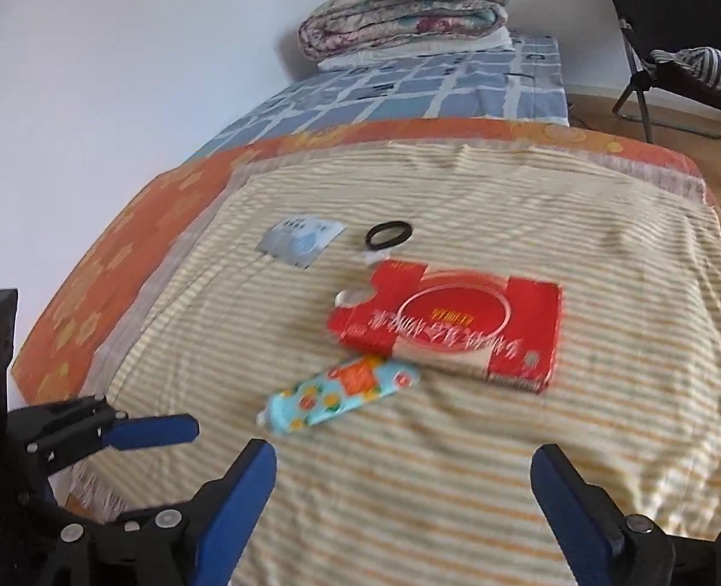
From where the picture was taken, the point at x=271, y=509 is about 20 centimeters away.
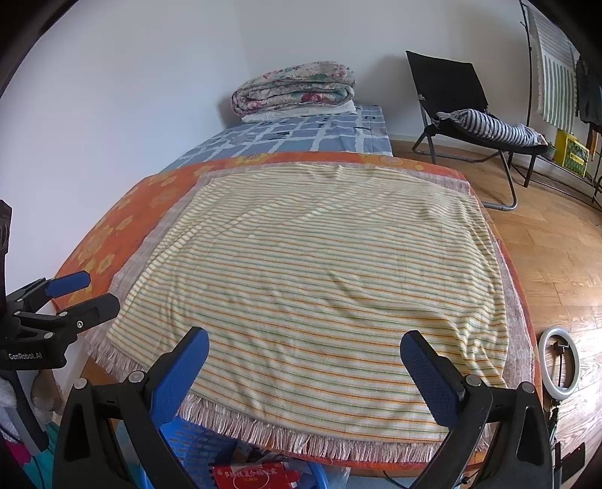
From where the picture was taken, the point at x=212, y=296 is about 28 centimeters away.
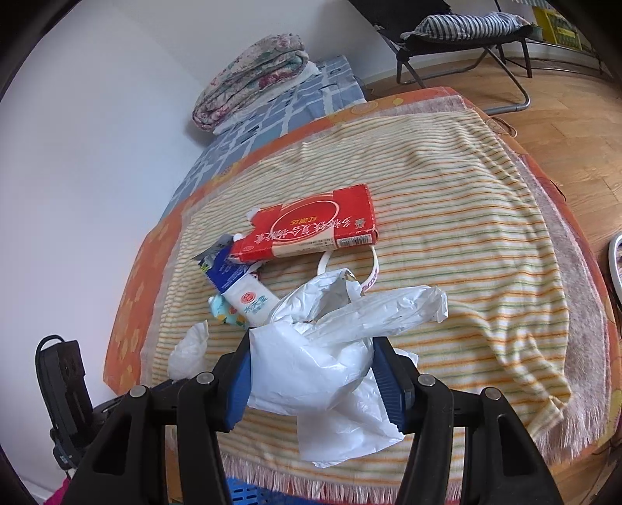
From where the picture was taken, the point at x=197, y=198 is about 62 centimeters away.
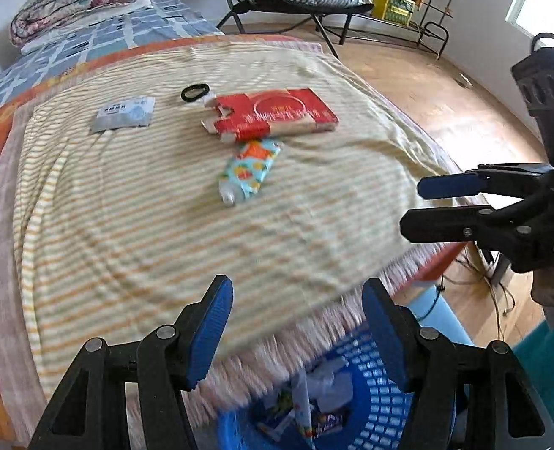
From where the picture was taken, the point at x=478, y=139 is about 109 centimeters away.
